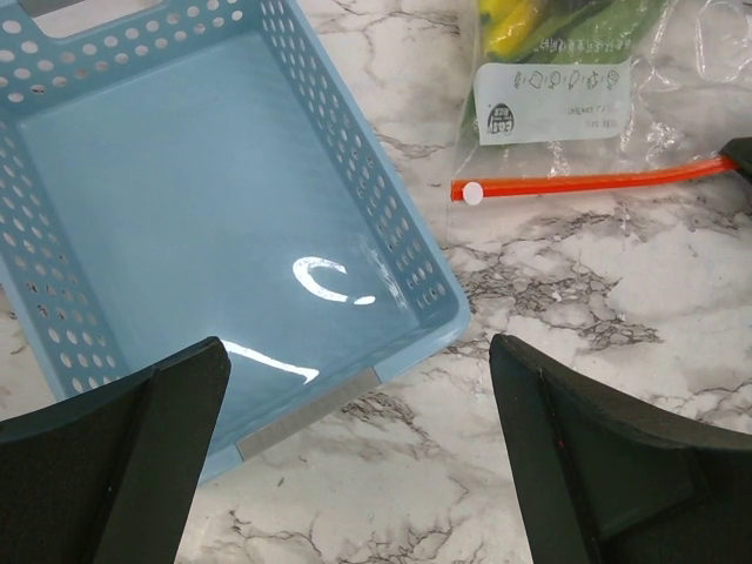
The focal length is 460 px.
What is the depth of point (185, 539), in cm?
29.2
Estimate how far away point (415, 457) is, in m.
0.319
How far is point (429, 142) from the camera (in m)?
0.367
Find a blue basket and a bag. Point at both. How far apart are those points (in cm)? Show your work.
Blue basket: at (388, 225), depth ~ 30.4 cm
Bag: at (588, 106), depth ~ 33.0 cm
Gap in the image plane ~ 17.0 cm
Depth gap = 33.0 - 30.4 = 2.6 cm
Straight-line distance = sqrt(gap in the image plane**2 + depth gap**2) = sqrt(17.0**2 + 2.6**2) = 17.2 cm
